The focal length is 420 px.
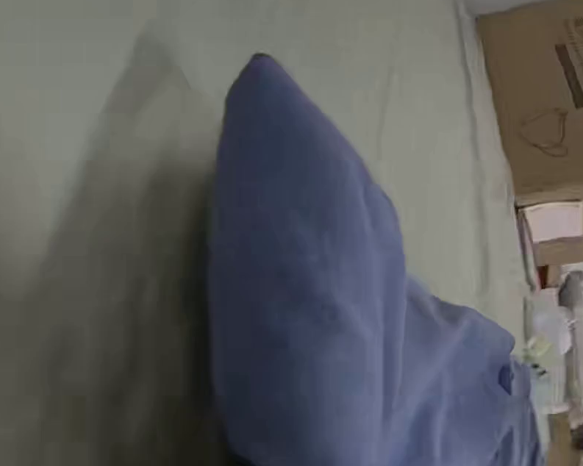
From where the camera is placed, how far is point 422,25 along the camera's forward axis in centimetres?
41.7

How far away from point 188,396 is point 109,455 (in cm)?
2.8

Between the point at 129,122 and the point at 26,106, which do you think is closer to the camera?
the point at 26,106

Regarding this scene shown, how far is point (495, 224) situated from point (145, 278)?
0.534 m

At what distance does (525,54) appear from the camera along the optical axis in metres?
0.930

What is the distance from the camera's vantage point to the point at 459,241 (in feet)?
1.153

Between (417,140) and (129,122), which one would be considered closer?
(129,122)

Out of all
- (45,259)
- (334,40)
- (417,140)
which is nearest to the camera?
(45,259)

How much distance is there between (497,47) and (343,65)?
3.326 ft

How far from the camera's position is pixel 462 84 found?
1.769ft

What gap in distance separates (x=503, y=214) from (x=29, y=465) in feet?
2.289

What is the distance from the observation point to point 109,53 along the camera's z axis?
0.105m

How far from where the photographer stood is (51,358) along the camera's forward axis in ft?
0.260

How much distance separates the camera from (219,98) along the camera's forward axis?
13.8 centimetres

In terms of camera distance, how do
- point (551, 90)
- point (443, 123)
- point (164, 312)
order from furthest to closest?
point (551, 90) > point (443, 123) > point (164, 312)

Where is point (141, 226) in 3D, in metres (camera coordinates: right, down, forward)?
(-0.039, -0.002, 0.106)

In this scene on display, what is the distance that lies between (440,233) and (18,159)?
0.285 metres

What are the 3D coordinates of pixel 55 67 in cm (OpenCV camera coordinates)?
(-5.9, -4.4, 9.1)

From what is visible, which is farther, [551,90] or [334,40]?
[551,90]

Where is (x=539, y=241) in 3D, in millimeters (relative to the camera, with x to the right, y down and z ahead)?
(663, 3, 999)

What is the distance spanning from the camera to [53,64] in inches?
3.58

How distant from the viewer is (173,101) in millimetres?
122
